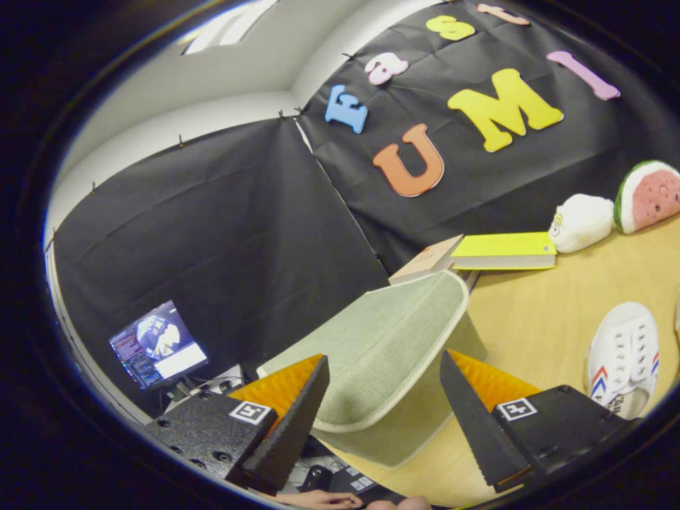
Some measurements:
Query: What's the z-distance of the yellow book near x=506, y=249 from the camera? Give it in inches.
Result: 17.4 in.
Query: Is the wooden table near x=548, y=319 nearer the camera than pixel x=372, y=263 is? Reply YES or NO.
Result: YES
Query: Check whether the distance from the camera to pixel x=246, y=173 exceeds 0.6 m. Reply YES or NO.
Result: YES
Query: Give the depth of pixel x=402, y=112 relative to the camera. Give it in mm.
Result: The camera is 810 mm from pixel x=402, y=112.
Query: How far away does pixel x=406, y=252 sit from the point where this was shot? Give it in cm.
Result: I'd say 111.0 cm.
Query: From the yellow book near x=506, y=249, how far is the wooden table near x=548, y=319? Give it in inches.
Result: 10.5 in
